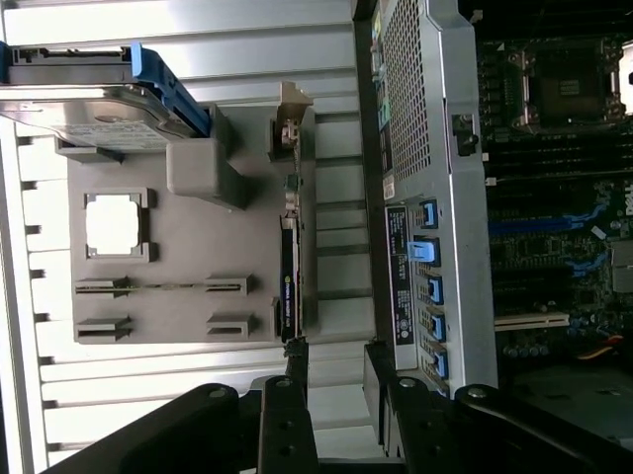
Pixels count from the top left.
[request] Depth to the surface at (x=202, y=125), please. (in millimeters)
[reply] 288 millimeters
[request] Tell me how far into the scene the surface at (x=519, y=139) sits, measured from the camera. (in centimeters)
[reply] 33 centimeters
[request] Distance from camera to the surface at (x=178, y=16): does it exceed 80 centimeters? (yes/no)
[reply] No
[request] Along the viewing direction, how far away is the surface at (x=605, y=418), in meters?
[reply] 0.25 meters
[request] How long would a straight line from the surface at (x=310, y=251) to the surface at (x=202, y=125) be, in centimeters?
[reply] 14 centimeters
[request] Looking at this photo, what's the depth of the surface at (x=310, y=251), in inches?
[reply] 14 inches
